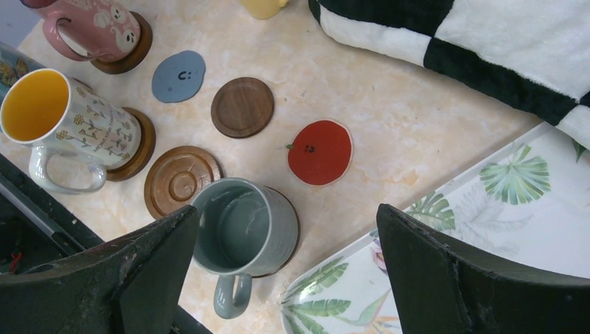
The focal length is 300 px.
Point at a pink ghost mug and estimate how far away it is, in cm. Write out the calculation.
Pixel: (97, 22)
Edges: (43, 31), (139, 31)
Apparent span = 139 - 43 = 96 px
Actual span: about 12.5 cm
Depth = focal length * actual span / apparent span = 300 * 12.5 / 96 = 39.1 cm
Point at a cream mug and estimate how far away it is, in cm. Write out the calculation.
Pixel: (52, 104)
Edges: (35, 181), (91, 90)
Apparent span = sqrt((91 - 35)^2 + (181 - 90)^2) = 107 px
Actual span: about 11.4 cm
Depth = focal length * actual span / apparent span = 300 * 11.4 / 107 = 32.0 cm
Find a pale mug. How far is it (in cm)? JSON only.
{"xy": [248, 225], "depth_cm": 36.7}
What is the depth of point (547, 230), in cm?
30.9
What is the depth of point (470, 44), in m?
0.299
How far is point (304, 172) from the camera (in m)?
0.377
